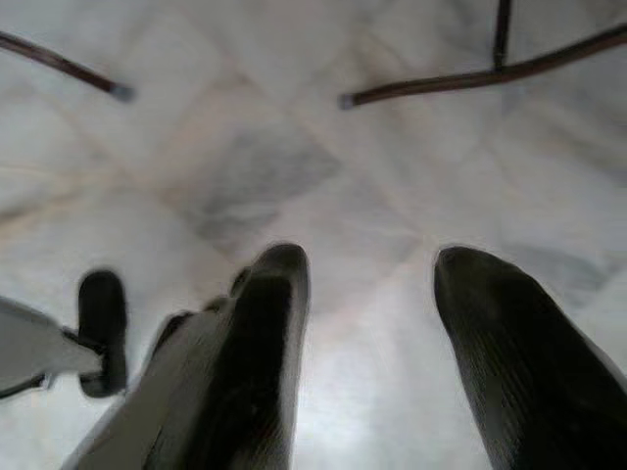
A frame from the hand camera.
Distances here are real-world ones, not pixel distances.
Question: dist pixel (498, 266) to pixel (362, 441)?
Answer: 0.662 metres.

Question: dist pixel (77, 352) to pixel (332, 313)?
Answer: 0.367 metres.

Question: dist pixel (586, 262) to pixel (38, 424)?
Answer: 0.999 metres.

